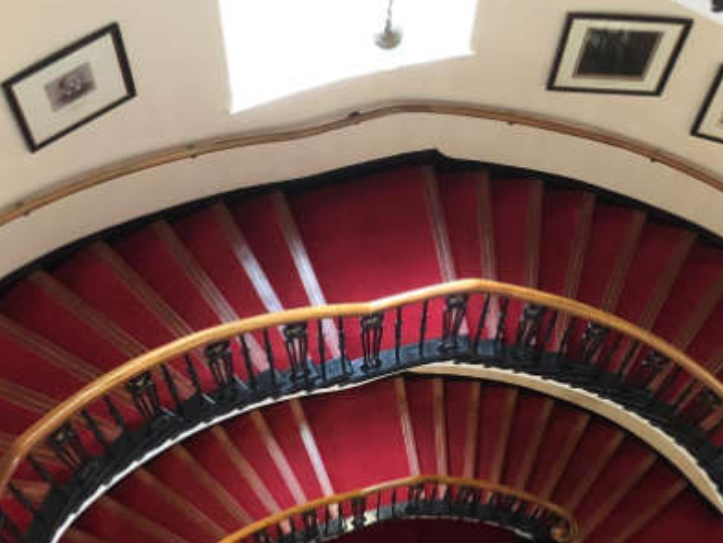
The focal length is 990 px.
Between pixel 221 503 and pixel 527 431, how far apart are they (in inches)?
110

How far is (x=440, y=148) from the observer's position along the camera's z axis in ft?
27.6

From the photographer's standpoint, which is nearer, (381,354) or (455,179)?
(381,354)

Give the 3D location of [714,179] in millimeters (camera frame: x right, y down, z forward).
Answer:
(2887, -751, 8054)

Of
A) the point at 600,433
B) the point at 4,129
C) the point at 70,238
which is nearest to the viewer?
the point at 4,129

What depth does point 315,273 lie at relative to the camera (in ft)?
25.5

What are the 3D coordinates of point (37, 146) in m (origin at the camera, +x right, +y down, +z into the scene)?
(-2.16, -0.83, 6.62)

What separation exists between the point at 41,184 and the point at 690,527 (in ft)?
20.1

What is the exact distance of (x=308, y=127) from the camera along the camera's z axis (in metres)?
7.72

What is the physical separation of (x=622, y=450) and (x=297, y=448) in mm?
3034

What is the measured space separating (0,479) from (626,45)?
519cm

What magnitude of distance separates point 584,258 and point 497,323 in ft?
4.46

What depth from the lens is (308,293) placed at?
7461 mm

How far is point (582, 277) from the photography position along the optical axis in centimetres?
829

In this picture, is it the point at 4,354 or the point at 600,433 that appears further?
the point at 600,433

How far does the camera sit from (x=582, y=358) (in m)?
7.22

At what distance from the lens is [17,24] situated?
585 cm

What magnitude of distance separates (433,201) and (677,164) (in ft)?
6.63

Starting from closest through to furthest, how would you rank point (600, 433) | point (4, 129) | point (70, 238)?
point (4, 129) < point (70, 238) < point (600, 433)

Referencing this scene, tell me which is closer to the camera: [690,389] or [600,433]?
[690,389]

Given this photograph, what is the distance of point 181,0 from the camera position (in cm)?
645

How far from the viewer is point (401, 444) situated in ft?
25.7

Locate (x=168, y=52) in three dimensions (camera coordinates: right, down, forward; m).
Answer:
(-1.30, -1.48, 6.70)
